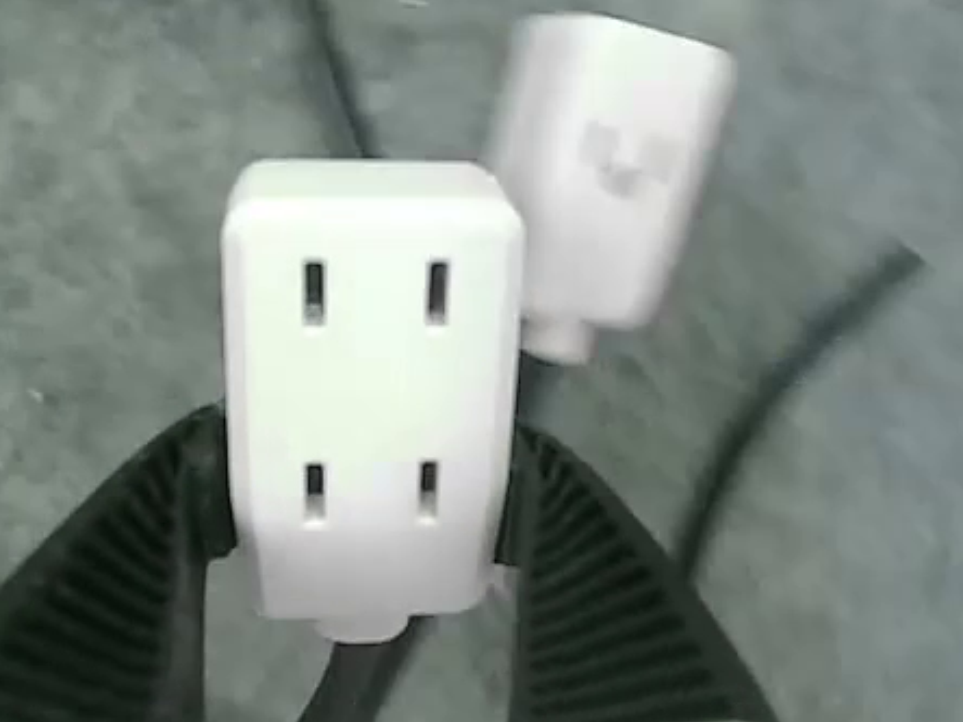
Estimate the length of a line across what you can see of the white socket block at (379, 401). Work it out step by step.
Physical size ≈ 3.3 cm
Opposite edges: (228, 401), (512, 401)
Apparent size = 512 - 228 = 284 px
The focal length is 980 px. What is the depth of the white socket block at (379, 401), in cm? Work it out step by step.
Distance = focal length * physical size / apparent size = 980 * 3.3 / 284 = 11.4 cm
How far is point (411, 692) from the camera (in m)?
0.20
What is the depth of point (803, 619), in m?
0.23
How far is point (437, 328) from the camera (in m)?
0.11
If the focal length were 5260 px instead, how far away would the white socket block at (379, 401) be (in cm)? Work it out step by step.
Distance = focal length * physical size / apparent size = 5260 * 3.3 / 284 = 61.1 cm
